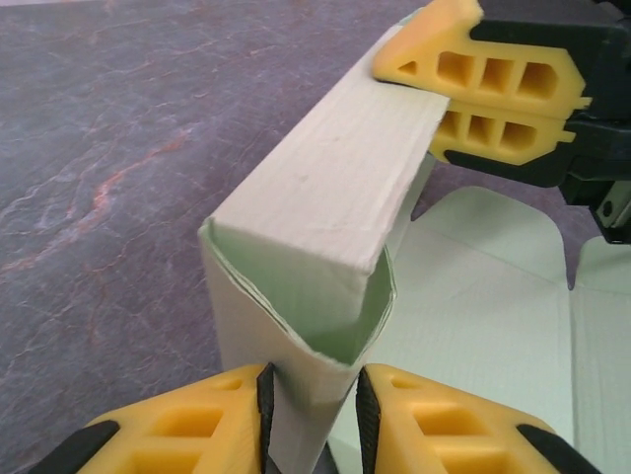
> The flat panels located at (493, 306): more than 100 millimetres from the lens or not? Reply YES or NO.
YES.
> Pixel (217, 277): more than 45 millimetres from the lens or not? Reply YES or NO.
YES.
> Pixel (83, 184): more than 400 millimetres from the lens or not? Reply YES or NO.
NO.
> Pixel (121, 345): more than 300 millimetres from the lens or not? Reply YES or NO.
NO.
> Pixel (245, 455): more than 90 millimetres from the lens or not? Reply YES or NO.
NO.
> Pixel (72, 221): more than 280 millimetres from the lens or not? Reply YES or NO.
NO.
